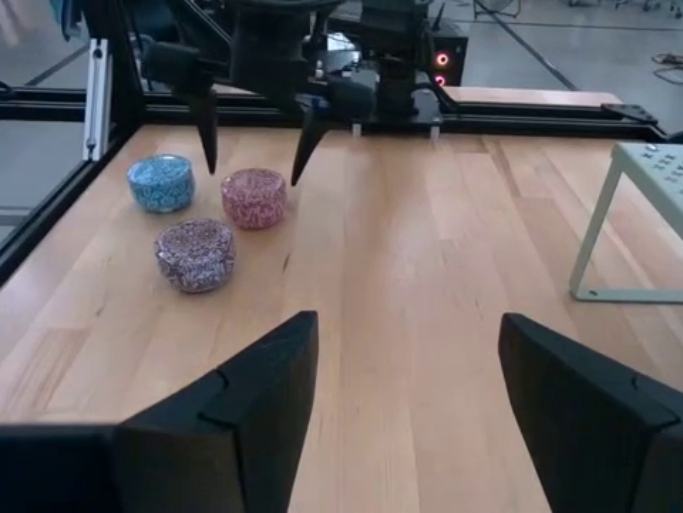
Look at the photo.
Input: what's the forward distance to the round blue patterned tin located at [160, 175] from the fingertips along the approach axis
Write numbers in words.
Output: three hundred fifty-seven millimetres
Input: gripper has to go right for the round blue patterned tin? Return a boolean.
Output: false
